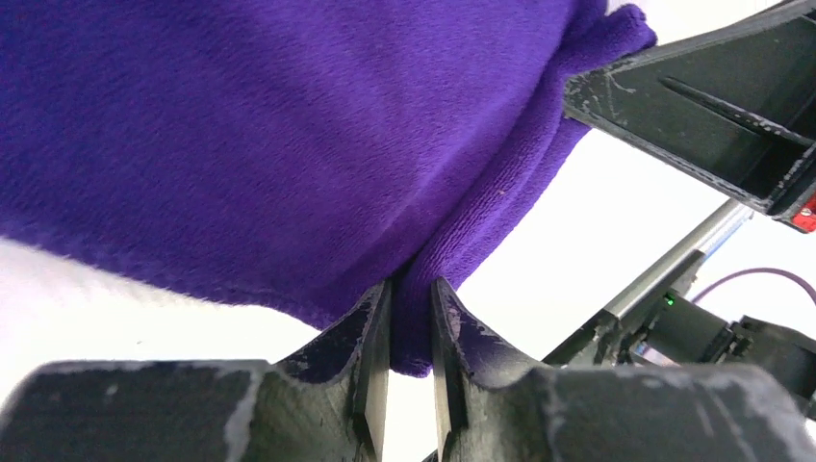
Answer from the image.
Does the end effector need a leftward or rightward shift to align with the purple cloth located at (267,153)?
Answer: Left
